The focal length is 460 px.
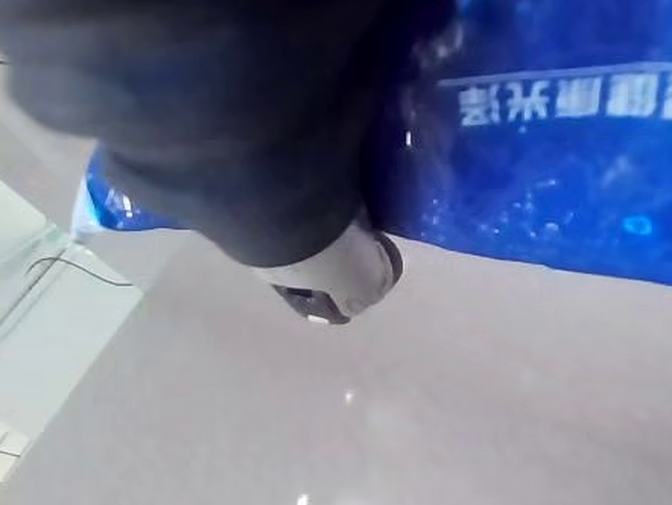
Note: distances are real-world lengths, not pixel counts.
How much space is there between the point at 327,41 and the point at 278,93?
0.012 m

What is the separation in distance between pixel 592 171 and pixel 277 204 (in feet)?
0.207

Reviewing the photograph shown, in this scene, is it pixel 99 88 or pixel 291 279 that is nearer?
pixel 99 88

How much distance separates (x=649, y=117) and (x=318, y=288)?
0.089 m

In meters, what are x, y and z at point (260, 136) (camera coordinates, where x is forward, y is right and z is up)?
(0.082, -0.013, 0.021)

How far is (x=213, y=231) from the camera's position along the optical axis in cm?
11.0

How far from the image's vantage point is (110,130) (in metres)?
0.084

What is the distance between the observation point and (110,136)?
86mm

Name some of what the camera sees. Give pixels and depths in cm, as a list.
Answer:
- tube (627,196): 7.9 cm

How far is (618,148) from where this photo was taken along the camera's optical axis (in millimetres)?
88

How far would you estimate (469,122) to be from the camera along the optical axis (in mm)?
95

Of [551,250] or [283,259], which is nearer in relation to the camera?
[551,250]

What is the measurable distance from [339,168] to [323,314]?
64 mm

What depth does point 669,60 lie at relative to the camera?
0.252 feet

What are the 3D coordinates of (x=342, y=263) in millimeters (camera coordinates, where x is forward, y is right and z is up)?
(121, 2, -3)

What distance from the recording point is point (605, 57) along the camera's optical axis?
0.085m

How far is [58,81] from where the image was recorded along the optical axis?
7.9 cm
